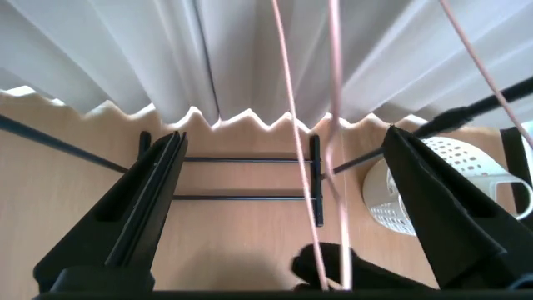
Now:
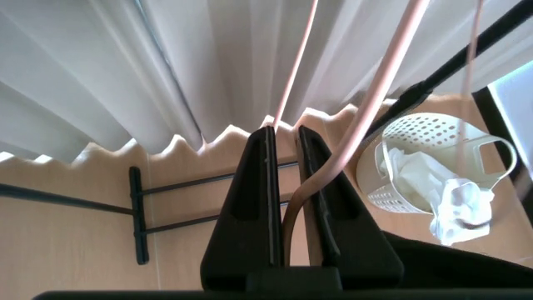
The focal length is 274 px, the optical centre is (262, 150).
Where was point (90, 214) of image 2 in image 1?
[95, 168]
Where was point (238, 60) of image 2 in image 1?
[273, 45]
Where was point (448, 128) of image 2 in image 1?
[468, 159]
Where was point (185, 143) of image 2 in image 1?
[200, 117]
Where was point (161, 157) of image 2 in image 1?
[174, 127]
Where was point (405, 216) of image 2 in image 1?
[403, 237]
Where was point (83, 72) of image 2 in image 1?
[116, 26]
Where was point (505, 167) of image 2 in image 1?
[518, 210]
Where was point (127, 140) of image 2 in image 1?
[144, 105]
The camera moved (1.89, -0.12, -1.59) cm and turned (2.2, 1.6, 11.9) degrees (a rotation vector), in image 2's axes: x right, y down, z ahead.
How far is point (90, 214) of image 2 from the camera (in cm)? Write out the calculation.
In image 1: (95, 168)
Lens distortion: small
With the camera's turn undone = (95, 168) rotated by (-2.2, -1.6, -11.9) degrees = (92, 215)
Shift in x = 92 - 90 = 2 px, too small to triangulate
Estimated depth ≈ 114.7 cm
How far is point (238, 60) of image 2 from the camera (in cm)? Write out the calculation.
In image 1: (273, 45)
Lens distortion: small
With the camera's turn undone = (273, 45) rotated by (-2.2, -1.6, -11.9) degrees = (245, 58)
Shift in x = 245 - 238 = 7 px, too small to triangulate
Estimated depth ≈ 73.1 cm
